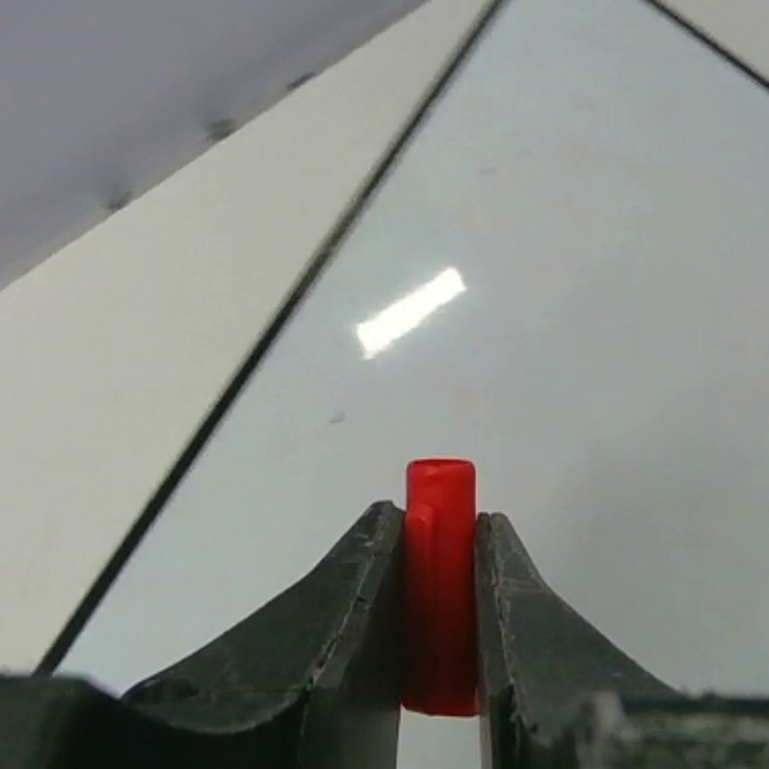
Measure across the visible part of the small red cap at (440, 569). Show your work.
Real span ≈ 3.9 cm
Edges: (440, 458), (440, 715)
Span in pixels = 715 - 458 = 257 px
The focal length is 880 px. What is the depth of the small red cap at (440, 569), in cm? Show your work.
Depth = focal length · real span / span in pixels = 880 · 3.9 / 257 = 13.4 cm
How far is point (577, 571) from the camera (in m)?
0.335
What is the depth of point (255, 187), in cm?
65.0
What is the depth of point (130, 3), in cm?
62.1
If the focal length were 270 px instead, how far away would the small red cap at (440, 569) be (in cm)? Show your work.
Depth = focal length · real span / span in pixels = 270 · 3.9 / 257 = 4.1 cm
